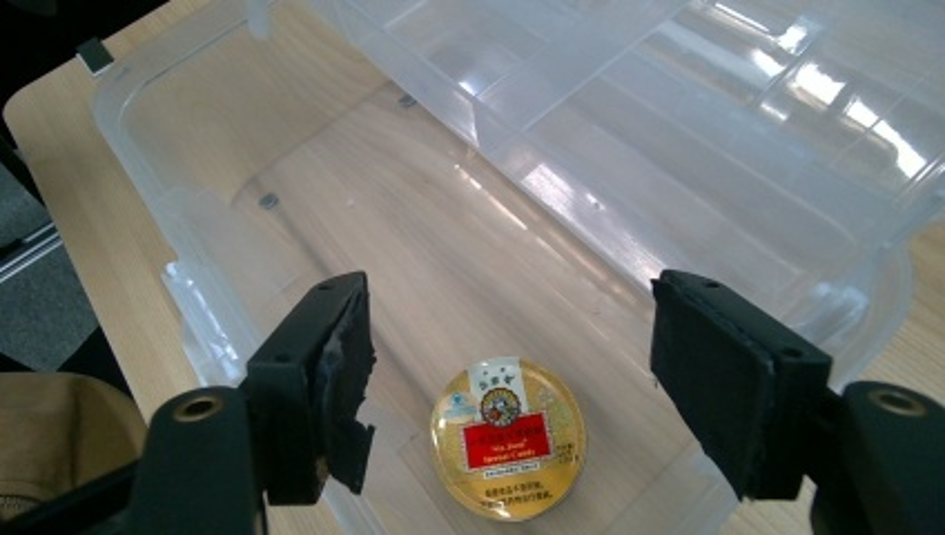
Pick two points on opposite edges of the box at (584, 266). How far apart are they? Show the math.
True size ≈ 25.6 cm
Edges: (168, 266), (908, 266)
Size in pixels = 908 - 168 = 740 px
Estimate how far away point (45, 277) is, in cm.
113.2
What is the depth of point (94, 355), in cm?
39.2
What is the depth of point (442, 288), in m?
0.278
